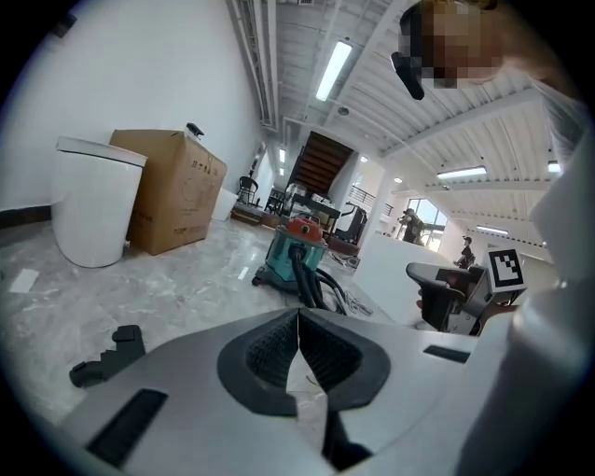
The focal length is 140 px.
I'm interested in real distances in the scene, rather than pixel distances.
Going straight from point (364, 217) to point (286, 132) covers 11.0 ft.
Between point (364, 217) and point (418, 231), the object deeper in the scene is point (364, 217).
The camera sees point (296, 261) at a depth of 1.9 ft.
